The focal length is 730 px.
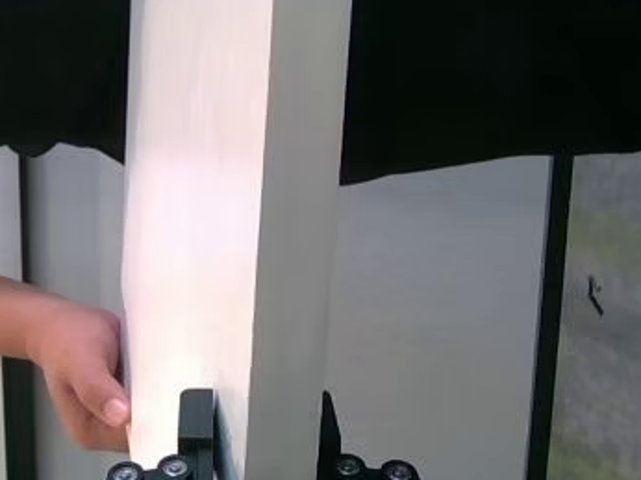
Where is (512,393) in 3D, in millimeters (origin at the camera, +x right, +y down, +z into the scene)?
(371, 303, 1509)

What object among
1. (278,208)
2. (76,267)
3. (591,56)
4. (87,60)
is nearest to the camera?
(278,208)

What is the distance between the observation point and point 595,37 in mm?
676

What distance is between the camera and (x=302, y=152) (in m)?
0.139

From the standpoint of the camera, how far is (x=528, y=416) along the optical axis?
60.11 inches

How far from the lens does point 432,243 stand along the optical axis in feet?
4.601

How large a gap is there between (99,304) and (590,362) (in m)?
0.881

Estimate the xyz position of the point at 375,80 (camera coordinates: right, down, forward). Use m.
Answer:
(0.044, -0.134, 0.624)

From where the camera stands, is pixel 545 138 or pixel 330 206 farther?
pixel 545 138

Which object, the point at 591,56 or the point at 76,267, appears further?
the point at 76,267

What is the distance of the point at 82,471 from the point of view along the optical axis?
1.285 metres

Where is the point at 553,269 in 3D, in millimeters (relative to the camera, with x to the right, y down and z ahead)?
(431, 55, 1451)

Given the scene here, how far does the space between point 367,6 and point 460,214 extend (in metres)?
0.835

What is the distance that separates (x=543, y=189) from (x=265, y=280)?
137.1 centimetres

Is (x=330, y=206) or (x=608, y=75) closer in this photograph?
(x=330, y=206)

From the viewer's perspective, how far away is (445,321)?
4.722 ft

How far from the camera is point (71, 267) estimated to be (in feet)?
4.013

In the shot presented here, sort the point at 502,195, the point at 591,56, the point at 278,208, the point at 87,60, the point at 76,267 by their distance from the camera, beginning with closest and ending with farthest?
the point at 278,208, the point at 87,60, the point at 591,56, the point at 76,267, the point at 502,195

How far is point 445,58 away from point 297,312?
0.532 metres

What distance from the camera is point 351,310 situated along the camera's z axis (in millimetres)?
1381

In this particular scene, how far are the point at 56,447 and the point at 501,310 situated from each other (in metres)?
0.875

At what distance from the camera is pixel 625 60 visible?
68.3 centimetres

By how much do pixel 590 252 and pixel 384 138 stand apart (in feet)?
2.734
